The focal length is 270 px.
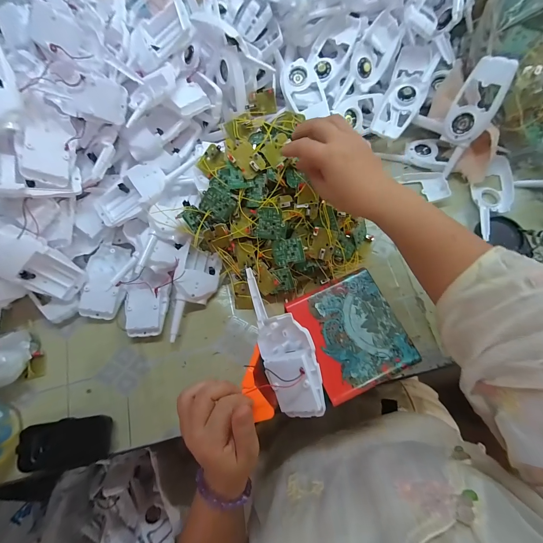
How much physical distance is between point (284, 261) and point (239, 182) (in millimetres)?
122

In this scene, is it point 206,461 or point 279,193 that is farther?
point 279,193

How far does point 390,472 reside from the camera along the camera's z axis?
26.1 cm

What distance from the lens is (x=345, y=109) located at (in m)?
0.427

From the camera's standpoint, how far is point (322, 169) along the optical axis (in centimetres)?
28.6

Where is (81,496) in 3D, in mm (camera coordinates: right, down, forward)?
(-441, 523, 630)

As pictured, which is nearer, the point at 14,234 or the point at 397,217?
the point at 397,217

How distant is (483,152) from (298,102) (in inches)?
11.69

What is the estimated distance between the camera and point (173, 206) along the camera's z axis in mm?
419

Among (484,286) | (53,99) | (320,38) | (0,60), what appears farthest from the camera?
(320,38)

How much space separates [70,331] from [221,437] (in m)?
0.309

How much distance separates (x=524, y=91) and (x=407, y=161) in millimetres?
162

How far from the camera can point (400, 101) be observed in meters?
0.447

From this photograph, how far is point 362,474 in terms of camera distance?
0.917 feet

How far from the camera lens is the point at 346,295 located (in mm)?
312

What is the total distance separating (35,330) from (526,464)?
1.921 ft

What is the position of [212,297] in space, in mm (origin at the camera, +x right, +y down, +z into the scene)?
(-89, 40, 411)

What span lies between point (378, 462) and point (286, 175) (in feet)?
1.138

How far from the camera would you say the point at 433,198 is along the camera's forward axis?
0.440 meters

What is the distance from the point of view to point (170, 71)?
0.379m

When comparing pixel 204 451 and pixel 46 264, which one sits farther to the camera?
pixel 46 264

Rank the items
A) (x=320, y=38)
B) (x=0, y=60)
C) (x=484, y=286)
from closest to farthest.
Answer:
(x=484, y=286)
(x=0, y=60)
(x=320, y=38)

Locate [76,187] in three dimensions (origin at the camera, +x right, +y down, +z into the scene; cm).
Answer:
(-27.0, -11.6, 37.6)
